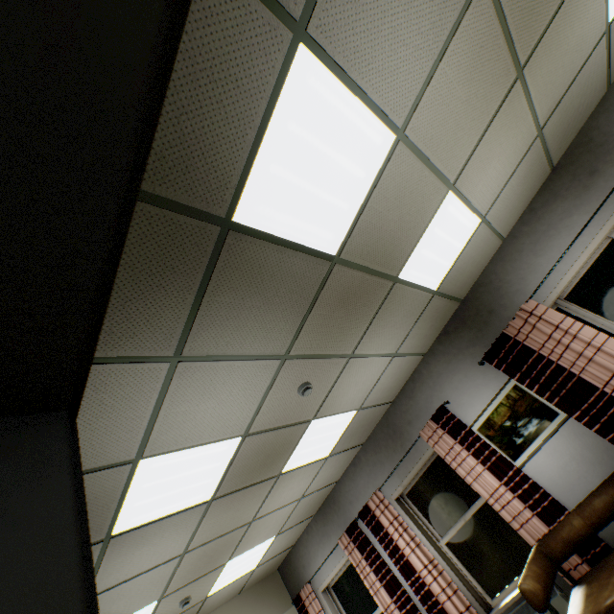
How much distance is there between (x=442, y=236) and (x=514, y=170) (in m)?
1.19

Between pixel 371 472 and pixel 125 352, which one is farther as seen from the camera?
pixel 371 472

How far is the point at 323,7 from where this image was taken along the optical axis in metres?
1.50

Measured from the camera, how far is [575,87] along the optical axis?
10.6ft

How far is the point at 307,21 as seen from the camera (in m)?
1.50

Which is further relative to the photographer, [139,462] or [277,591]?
[277,591]

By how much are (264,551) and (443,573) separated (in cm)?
303

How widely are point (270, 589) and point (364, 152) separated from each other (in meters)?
8.21

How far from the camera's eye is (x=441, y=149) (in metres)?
2.54

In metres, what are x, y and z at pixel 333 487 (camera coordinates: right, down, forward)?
(0.51, 3.49, 5.93)

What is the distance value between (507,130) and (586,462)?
3742mm

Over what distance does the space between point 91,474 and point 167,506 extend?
3.55ft

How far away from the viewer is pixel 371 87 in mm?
1877

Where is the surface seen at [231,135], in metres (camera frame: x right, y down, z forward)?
(-0.38, -0.87, 1.57)

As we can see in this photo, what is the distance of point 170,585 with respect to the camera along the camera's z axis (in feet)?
13.1

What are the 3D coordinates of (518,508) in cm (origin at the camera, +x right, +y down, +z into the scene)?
(260, 248, 377)

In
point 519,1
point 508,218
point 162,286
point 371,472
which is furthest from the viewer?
point 371,472

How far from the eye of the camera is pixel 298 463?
170 inches

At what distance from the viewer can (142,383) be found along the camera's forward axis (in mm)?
2059

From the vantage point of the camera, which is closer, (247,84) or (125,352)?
(247,84)

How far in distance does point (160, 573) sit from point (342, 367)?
3.29 meters

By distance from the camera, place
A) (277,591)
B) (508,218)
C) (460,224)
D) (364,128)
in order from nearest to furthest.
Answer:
(364,128), (460,224), (508,218), (277,591)

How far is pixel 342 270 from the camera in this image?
2.63m
